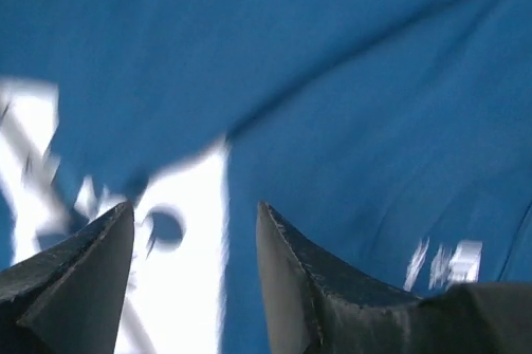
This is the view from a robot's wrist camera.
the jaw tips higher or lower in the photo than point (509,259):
higher
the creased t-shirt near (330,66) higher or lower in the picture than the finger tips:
higher
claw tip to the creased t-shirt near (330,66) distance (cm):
10.8
